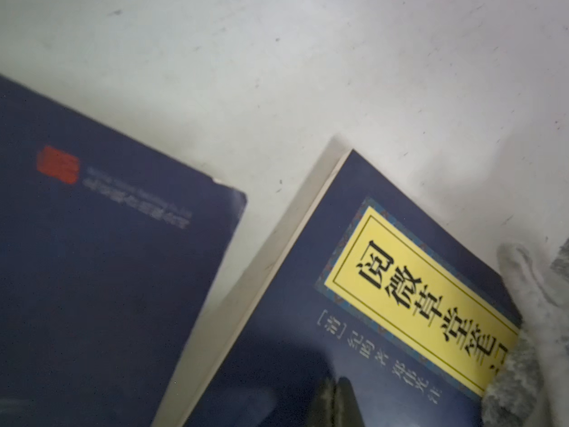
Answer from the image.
The scene depth at the surface at (26, 356) is 0.08 m.
Seen from the camera, the yellow title label seen at (418, 302) lies at a depth of 0.11 m.
Along the camera's viewing axis, the surface at (95, 301) is 0.08 m out.
Of the surface at (531, 13) and the surface at (23, 51), the camera is farther from the surface at (531, 13).
The distance from the camera to the surface at (533, 12) exceeds that to the surface at (87, 367) by 0.05 m.
